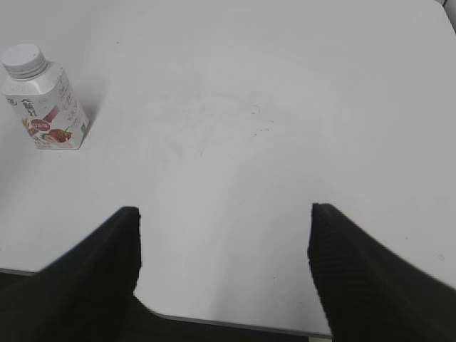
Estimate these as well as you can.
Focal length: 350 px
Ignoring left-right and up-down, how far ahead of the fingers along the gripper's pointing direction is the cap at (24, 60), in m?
0.272 metres.

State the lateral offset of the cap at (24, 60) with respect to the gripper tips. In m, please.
Left by 0.199 metres.

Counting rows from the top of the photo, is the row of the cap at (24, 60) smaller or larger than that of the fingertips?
Smaller.

